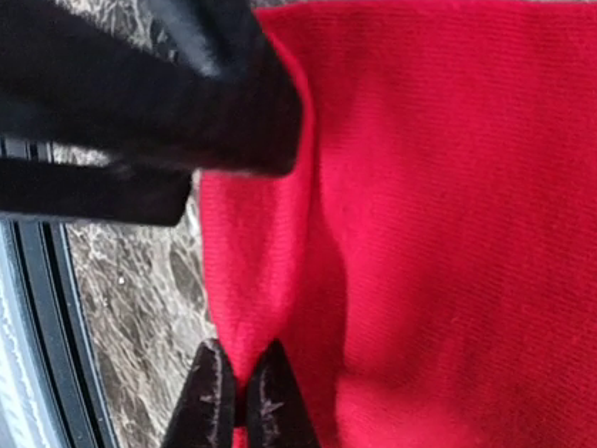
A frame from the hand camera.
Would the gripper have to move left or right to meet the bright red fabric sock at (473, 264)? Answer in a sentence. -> Aligning the TCP with the bright red fabric sock at (473, 264) requires a shift to the right.
